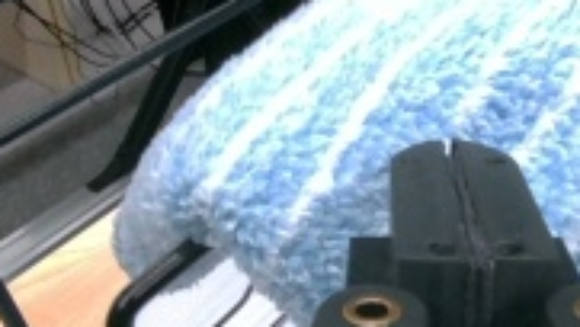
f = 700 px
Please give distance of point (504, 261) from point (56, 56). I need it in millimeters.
approx 1647 mm
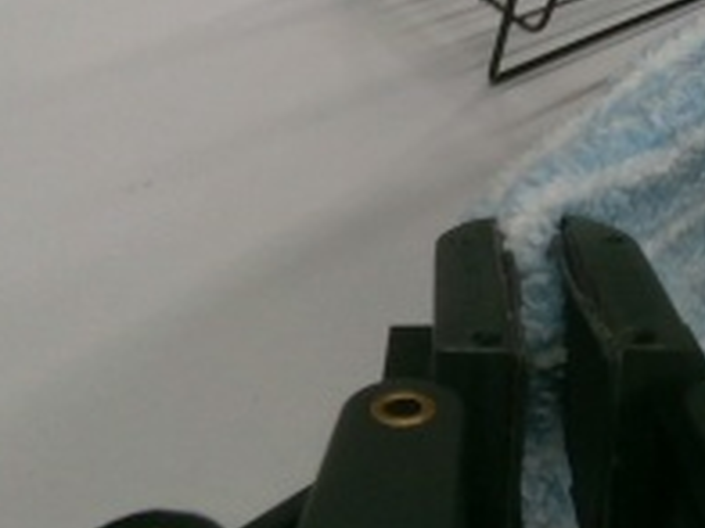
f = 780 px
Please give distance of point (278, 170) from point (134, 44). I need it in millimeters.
approx 93 mm
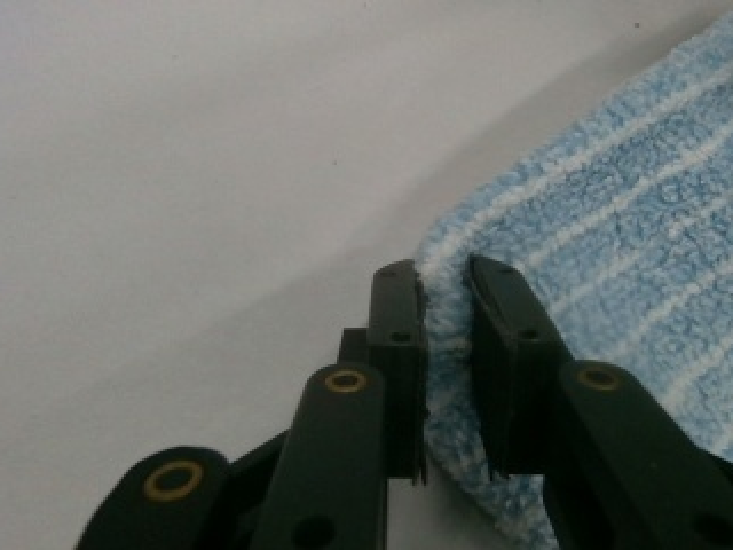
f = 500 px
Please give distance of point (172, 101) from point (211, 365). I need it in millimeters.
approx 73 mm
